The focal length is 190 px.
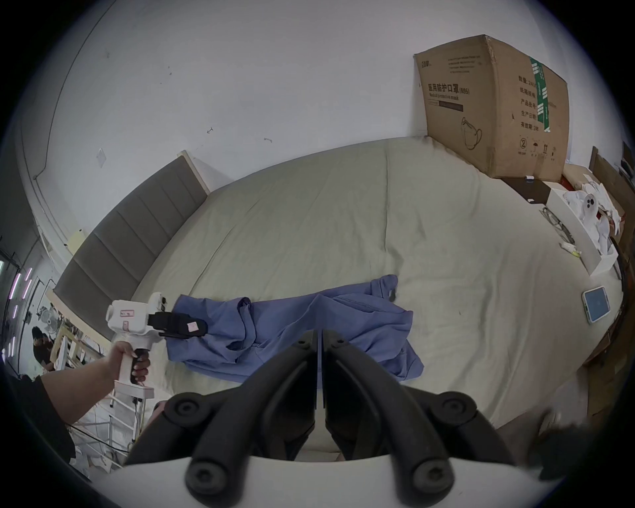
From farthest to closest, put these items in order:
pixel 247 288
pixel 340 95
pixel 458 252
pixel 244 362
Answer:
pixel 340 95 > pixel 247 288 > pixel 458 252 > pixel 244 362

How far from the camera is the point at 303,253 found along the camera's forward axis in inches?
16.09

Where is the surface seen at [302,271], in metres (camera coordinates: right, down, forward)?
(-0.030, 0.034, 0.372)

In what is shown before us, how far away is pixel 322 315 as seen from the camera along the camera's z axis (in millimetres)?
260

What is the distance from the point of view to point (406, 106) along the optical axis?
29.02 inches

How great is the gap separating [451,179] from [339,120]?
0.699m

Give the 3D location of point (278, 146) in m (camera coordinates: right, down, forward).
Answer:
(-0.227, -0.636, 0.979)

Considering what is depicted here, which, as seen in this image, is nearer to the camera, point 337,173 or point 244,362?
point 244,362

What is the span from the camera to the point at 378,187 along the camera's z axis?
0.515m

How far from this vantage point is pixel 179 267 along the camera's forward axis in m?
0.563

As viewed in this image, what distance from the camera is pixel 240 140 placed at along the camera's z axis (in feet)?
3.099

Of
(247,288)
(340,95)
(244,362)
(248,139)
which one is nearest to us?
(244,362)

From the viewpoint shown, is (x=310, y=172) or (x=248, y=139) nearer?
(x=310, y=172)

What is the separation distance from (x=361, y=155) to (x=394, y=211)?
1.576 feet

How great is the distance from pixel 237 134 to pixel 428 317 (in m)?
1.243

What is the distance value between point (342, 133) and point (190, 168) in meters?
1.016

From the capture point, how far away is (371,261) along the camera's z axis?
340 millimetres

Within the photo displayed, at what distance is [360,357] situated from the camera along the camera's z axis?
7.6cm

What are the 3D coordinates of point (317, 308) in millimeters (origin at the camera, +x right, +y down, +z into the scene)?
(0, 79, 267)

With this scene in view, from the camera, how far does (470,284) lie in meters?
0.243

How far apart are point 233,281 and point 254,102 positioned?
0.990 m

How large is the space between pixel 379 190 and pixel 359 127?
636 mm

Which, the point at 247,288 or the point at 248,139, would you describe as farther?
the point at 248,139
